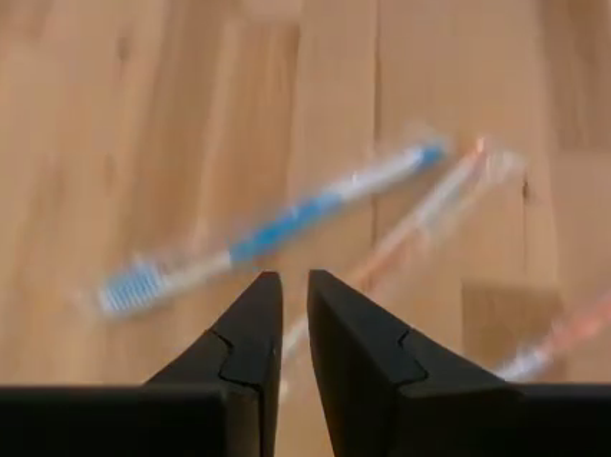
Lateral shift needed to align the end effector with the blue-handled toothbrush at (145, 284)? 6.3cm left
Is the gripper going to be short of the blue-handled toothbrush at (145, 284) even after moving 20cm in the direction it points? no
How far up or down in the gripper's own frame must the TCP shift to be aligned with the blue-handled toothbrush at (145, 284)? 5.6cm down
